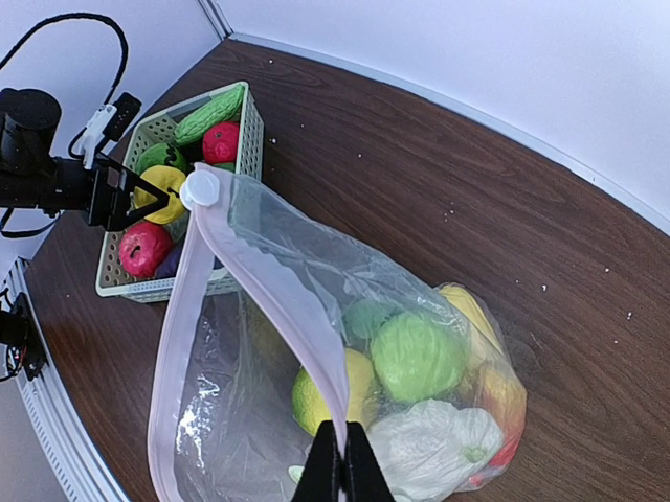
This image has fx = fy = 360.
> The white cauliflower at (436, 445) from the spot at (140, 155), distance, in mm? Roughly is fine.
548 mm
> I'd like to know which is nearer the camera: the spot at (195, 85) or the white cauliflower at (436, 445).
The white cauliflower at (436, 445)
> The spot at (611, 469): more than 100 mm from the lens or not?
Yes
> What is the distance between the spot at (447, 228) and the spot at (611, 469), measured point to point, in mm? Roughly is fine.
334 mm
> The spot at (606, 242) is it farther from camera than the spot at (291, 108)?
No
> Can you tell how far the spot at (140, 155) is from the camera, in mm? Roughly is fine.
489 mm
